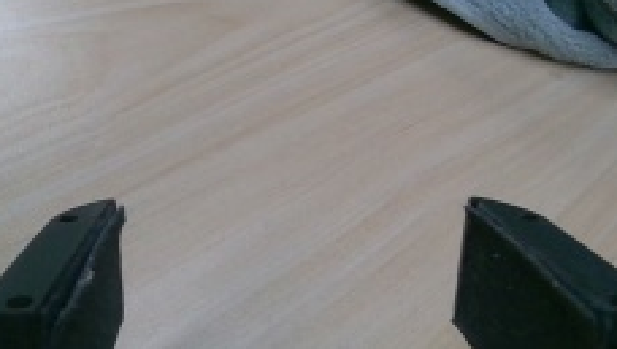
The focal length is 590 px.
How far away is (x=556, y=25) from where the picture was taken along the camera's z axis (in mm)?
290

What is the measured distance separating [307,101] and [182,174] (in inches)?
2.48

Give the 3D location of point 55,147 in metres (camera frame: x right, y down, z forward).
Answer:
(-0.076, -0.008, 0.170)

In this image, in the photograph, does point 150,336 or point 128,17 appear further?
point 128,17

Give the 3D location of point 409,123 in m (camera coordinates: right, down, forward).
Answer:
(0.038, -0.019, 0.234)

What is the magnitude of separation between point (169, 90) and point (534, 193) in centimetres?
13.9

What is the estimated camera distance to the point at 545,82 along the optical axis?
0.29m

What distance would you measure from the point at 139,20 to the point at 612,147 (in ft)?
0.67

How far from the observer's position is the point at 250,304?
0.16 metres

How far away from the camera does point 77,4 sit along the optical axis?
0.22 m

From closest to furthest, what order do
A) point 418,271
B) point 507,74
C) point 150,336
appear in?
1. point 150,336
2. point 418,271
3. point 507,74

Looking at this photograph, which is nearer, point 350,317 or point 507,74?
point 350,317

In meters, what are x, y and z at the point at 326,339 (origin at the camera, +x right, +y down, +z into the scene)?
(0.004, 0.045, 0.158)

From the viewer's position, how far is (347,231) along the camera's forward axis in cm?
18.6

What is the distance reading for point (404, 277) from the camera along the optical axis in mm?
182

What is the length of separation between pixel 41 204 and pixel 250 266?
0.199 ft

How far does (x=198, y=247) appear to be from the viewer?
164mm

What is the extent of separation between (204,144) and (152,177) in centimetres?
2.3

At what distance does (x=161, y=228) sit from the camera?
0.16 m

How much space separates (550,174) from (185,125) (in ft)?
0.47

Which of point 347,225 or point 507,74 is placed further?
point 507,74

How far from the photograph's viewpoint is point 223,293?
15.8cm

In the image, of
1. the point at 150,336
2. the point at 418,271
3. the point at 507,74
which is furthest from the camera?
the point at 507,74
